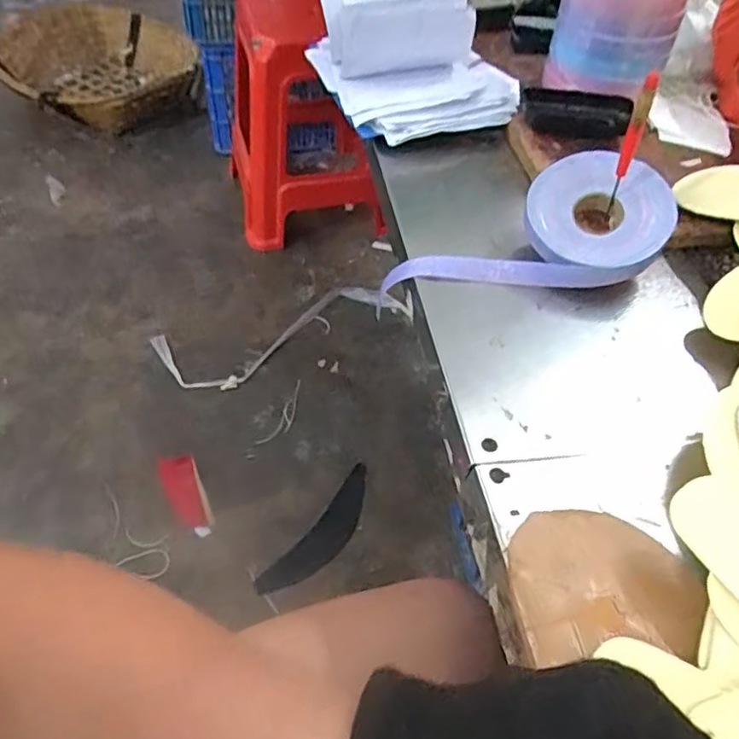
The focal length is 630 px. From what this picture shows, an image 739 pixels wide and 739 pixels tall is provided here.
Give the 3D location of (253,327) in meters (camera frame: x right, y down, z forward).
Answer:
(-0.263, -0.095, 1.417)

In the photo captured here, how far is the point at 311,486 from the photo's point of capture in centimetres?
117.4

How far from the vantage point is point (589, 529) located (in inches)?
14.39

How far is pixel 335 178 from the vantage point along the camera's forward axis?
1.522 meters

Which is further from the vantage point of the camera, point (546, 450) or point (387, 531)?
point (387, 531)

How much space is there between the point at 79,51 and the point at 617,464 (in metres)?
2.273

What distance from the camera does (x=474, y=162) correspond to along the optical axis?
629 mm

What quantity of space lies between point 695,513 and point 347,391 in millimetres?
1001

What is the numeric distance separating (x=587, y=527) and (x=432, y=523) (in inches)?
28.95

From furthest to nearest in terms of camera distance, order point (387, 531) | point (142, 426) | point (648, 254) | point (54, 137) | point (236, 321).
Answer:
point (54, 137) > point (236, 321) > point (142, 426) > point (387, 531) > point (648, 254)

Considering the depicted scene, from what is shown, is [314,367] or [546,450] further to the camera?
[314,367]

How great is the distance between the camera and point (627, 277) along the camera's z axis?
480mm

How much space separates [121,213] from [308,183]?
1.752 feet

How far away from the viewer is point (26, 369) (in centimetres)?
130.0

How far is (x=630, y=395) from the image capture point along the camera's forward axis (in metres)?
0.430

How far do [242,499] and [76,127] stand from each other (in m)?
1.435

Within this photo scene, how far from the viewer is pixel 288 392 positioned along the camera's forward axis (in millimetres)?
1315

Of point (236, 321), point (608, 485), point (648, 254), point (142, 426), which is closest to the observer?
point (608, 485)

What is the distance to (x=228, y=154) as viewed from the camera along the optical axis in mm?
1766

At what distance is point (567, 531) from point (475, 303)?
18.9 cm

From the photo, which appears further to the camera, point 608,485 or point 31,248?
point 31,248

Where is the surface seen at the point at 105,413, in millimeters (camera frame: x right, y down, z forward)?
(-537, 89, 1278)

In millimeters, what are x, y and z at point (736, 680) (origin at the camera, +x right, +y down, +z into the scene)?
(174, 147, 297)
